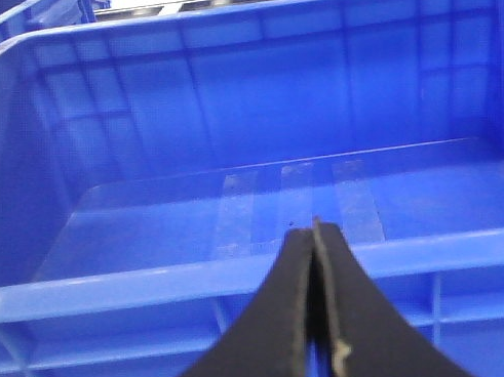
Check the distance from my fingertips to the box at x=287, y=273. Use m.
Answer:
0.027 metres
